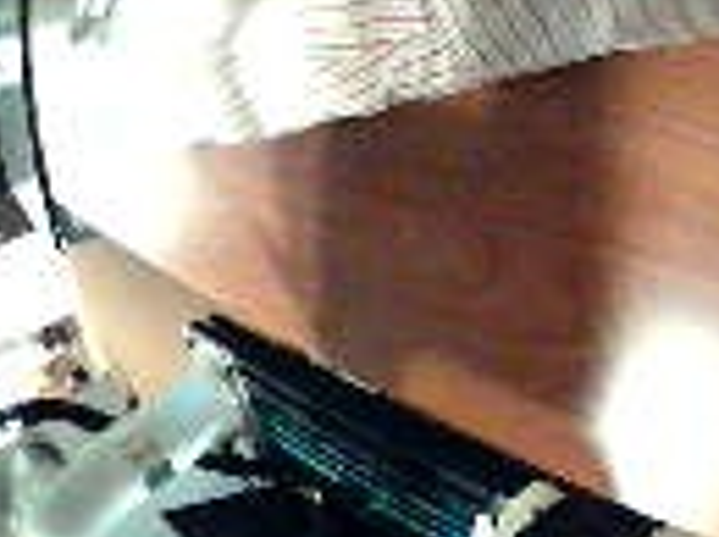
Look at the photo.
How far off is the spot at (461, 462) from whoever took this picture? Answer: 32.0 cm
Say the depth of the spot at (489, 135). Answer: 14.5 cm
i need the depth for the spot at (483, 307) Answer: 17.2 cm
